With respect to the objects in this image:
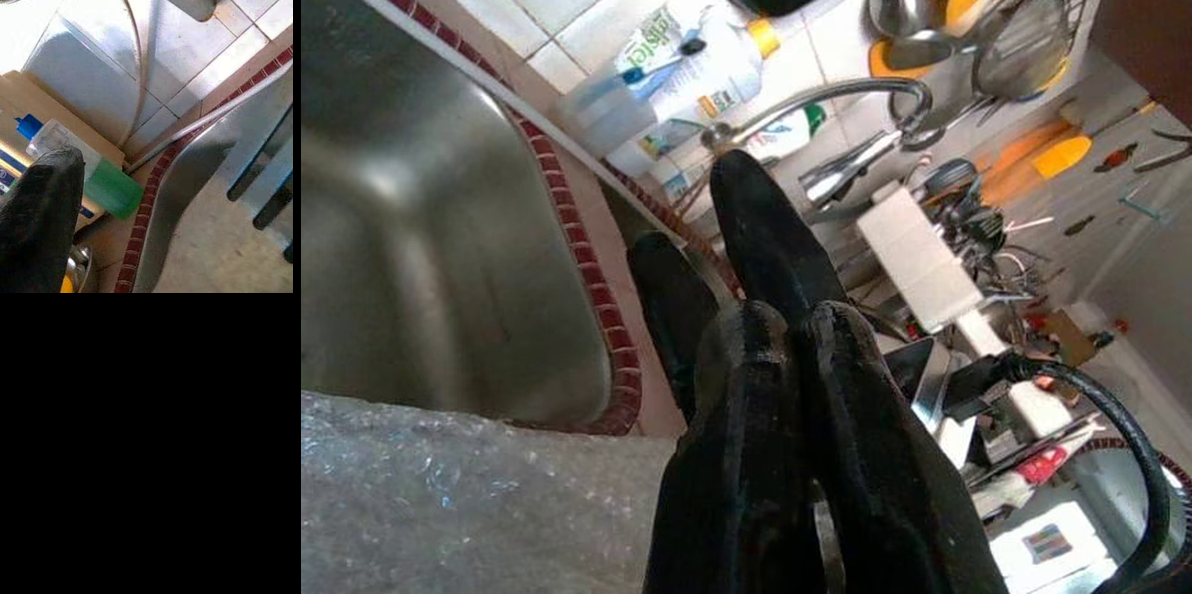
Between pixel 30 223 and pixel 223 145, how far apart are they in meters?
0.41

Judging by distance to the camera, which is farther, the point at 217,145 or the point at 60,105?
the point at 60,105

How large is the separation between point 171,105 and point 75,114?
192 millimetres

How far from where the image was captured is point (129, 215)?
43.6 cm

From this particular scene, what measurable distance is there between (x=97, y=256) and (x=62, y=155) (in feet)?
1.21

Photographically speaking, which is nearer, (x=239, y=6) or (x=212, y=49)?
(x=239, y=6)

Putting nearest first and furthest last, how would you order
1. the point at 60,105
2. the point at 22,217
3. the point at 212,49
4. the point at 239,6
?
the point at 22,217, the point at 239,6, the point at 212,49, the point at 60,105

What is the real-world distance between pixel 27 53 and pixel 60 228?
539mm

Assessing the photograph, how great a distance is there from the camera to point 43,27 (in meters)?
0.50

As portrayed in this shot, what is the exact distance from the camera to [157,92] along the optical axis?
1.720 ft

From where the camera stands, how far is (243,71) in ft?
1.48

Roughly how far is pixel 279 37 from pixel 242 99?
110 mm

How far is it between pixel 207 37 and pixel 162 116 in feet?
0.52

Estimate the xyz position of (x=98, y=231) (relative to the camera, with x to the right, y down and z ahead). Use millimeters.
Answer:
(-77, 134, 484)

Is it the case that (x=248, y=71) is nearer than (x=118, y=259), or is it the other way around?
(x=118, y=259)

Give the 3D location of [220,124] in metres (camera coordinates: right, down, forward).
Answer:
(0.103, -0.030, 0.431)

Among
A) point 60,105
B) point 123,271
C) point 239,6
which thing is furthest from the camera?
point 60,105

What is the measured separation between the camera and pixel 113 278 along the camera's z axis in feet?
1.17

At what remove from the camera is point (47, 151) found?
396 mm

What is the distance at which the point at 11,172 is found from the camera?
0.45m

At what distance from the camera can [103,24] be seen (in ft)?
1.56

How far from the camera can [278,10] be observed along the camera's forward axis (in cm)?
41.4

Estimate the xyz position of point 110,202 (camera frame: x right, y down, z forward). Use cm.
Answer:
(-5.0, 7.7, 42.8)
